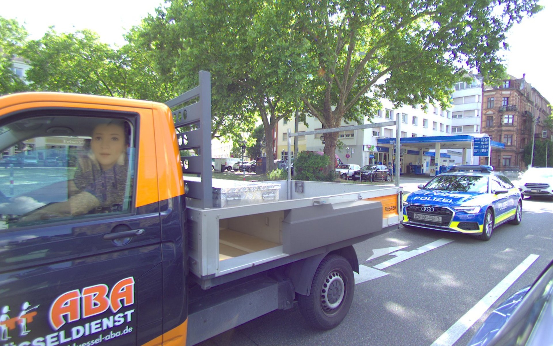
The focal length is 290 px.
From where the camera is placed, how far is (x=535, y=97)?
212ft

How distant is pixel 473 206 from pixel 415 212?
3.66 ft

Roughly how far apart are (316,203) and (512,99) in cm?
6633

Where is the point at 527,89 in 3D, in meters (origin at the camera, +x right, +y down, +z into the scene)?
(51.31, -15.56, 57.63)

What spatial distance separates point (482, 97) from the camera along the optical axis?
5487 cm

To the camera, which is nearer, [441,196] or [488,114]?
[441,196]

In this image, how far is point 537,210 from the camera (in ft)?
34.2

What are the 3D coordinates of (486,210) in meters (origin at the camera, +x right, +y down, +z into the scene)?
(4.45, 0.83, 5.97)

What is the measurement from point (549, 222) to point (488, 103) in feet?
192

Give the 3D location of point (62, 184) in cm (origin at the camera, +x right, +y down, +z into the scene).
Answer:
(-137, 9, 187)

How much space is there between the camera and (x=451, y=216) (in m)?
6.04

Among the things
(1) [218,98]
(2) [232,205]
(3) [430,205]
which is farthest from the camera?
(3) [430,205]

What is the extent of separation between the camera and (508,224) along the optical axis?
7866 mm

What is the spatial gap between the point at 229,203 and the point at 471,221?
5.10 metres

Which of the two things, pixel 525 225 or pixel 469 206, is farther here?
pixel 525 225

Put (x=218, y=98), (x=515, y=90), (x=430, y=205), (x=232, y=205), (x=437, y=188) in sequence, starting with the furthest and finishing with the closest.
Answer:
(x=515, y=90), (x=437, y=188), (x=430, y=205), (x=232, y=205), (x=218, y=98)

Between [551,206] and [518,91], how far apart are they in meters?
56.2

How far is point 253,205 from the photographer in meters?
4.41

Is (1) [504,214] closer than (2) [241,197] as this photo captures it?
No

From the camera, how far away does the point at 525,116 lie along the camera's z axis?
56.5 metres

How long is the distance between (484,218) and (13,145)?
296 inches

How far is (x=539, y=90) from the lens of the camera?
213 ft

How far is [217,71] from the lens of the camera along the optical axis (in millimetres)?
1640
